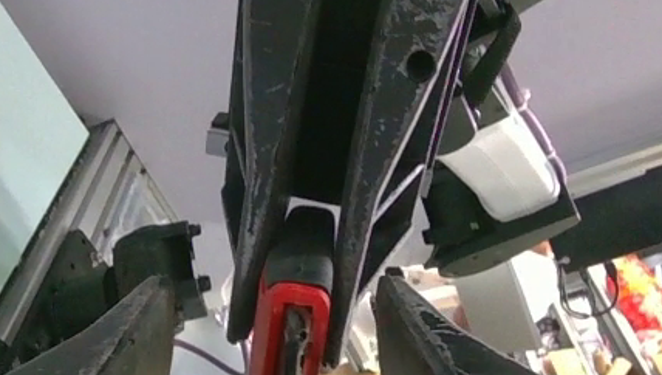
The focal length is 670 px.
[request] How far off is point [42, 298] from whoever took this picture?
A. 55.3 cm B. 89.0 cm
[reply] A
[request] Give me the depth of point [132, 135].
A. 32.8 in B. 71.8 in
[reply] A
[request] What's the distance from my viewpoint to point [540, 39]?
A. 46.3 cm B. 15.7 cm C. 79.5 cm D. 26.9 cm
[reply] C
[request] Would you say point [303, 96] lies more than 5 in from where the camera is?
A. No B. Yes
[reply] B
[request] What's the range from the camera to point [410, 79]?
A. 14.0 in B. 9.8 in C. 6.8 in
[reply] C
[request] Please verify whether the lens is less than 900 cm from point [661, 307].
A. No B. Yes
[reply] B
